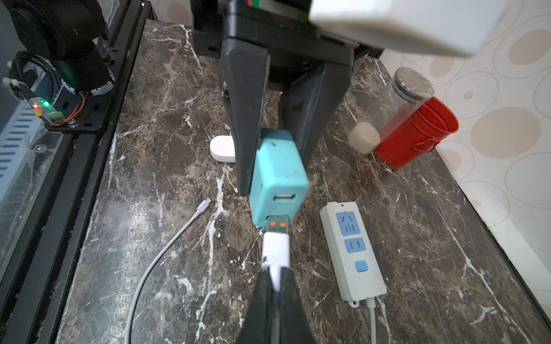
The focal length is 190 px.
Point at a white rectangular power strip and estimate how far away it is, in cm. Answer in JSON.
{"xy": [360, 281], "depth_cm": 26.5}
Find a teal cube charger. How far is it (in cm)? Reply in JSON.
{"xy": [280, 185], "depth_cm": 9.4}
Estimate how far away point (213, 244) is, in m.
0.271
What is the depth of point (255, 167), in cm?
11.0
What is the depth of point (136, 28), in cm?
44.5
